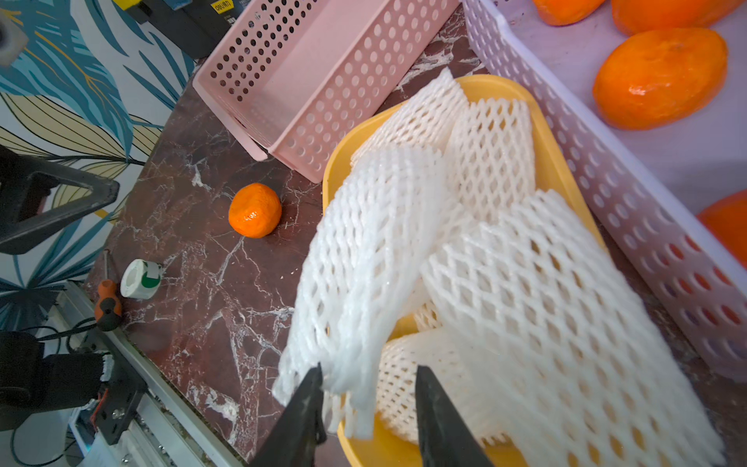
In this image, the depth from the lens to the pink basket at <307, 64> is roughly 40.8 cm.
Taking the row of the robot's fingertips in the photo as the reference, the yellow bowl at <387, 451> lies below it.
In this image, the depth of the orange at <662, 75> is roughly 16.2 cm.
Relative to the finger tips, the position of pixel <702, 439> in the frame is lower.
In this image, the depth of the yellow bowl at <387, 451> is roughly 16.1 cm.
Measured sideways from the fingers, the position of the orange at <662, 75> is 18.2 cm to the right.
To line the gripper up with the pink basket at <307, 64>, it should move 9.6 cm to the left and 12.1 cm up.
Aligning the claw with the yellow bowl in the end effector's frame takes 1.2 cm to the right and 9.7 cm down.
